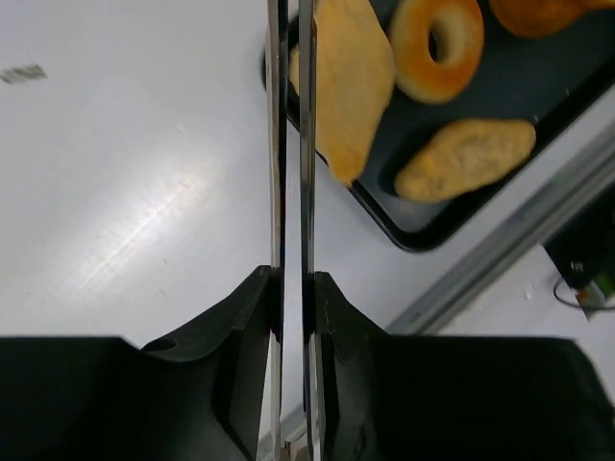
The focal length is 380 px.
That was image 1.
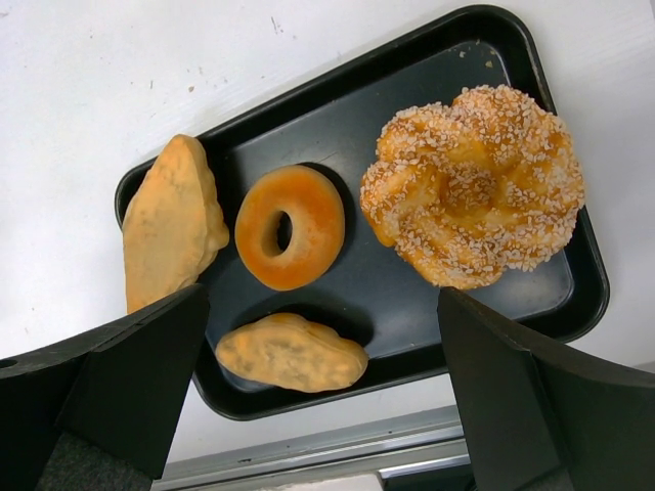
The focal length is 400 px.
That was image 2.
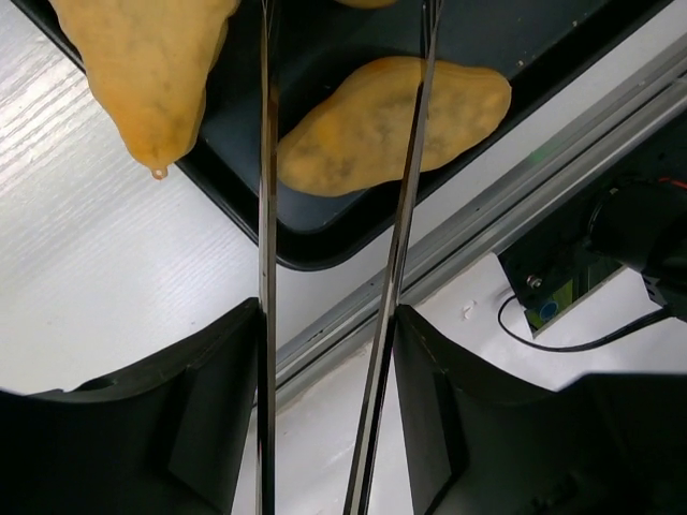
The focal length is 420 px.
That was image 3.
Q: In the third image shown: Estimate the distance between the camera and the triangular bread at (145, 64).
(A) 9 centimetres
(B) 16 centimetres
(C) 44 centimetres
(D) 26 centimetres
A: B
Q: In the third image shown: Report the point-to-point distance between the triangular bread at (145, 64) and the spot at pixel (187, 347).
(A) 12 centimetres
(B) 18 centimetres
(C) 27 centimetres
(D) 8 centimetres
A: A
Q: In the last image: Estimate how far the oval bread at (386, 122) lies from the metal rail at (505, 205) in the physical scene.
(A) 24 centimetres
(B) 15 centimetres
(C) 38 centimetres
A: B
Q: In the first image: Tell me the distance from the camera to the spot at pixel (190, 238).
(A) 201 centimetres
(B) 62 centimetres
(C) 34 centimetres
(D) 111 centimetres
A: C
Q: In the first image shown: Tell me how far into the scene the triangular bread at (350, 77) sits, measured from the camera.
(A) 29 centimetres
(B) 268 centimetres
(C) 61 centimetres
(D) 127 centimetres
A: A
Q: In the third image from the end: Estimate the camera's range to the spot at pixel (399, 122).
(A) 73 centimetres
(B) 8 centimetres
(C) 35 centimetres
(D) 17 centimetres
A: C
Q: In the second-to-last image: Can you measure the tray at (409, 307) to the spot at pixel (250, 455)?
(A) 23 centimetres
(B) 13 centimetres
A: A
